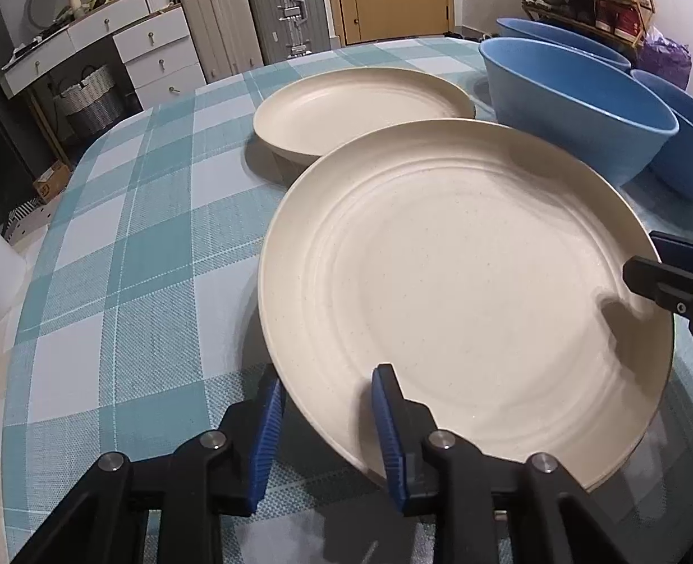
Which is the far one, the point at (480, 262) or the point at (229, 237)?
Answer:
point at (229, 237)
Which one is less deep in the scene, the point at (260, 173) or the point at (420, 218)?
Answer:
point at (420, 218)
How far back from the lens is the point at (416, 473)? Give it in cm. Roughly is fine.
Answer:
7
